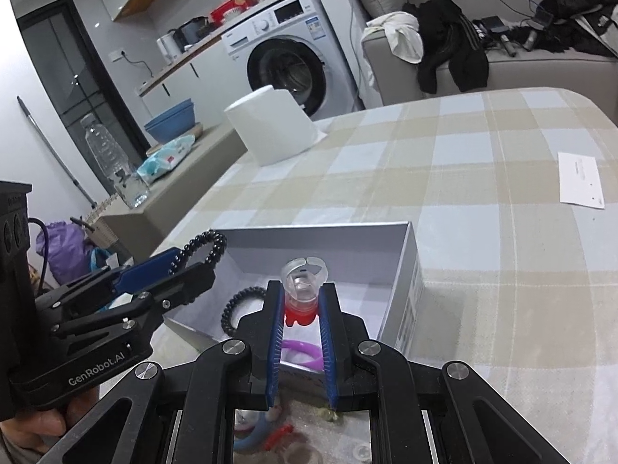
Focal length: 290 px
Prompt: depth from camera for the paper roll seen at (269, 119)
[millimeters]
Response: About 463 millimeters

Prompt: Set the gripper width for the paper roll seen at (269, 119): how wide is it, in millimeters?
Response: About 117 millimeters

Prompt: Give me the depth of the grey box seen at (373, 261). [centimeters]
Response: About 19.6 centimeters

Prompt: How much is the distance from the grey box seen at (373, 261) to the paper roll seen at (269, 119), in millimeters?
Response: About 346 millimeters

